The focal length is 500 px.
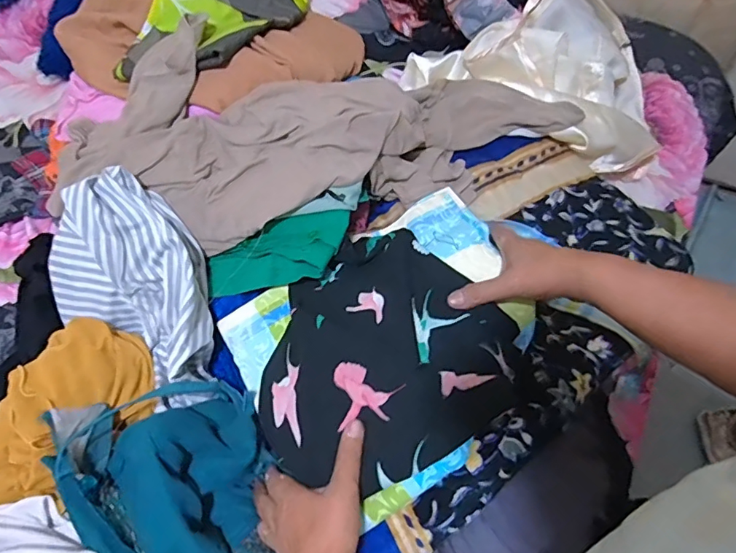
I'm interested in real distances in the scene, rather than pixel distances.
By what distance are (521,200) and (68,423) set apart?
21.99 inches

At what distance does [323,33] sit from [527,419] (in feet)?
1.798

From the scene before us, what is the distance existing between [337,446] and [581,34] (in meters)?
0.623

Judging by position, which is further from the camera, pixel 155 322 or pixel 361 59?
pixel 361 59

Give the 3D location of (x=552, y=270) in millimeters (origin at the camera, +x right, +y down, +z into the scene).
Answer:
(163, -5, 441)

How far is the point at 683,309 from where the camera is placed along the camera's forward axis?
1.239 ft

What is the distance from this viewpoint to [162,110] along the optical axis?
555mm

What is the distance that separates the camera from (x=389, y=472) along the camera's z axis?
0.422 meters

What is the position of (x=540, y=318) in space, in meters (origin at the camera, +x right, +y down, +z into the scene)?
(0.195, 0.047, 0.565)

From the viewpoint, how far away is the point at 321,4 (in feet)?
2.492

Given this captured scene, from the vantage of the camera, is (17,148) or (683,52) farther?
(683,52)

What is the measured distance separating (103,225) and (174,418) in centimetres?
20.5

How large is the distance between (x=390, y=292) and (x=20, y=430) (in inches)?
15.36

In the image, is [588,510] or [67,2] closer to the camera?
[588,510]

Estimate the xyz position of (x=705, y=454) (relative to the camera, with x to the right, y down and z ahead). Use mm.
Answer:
(731, 385, 1084)

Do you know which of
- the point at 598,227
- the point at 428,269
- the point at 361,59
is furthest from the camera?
the point at 361,59

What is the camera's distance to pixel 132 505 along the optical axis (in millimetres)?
464

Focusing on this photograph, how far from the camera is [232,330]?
1.791 feet

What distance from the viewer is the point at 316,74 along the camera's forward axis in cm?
60.5

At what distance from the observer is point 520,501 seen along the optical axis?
473 millimetres

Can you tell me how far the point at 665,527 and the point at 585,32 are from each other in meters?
0.642

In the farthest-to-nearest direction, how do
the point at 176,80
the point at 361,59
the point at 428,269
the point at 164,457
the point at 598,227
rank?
the point at 361,59, the point at 598,227, the point at 176,80, the point at 428,269, the point at 164,457

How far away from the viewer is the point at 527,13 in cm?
68.1
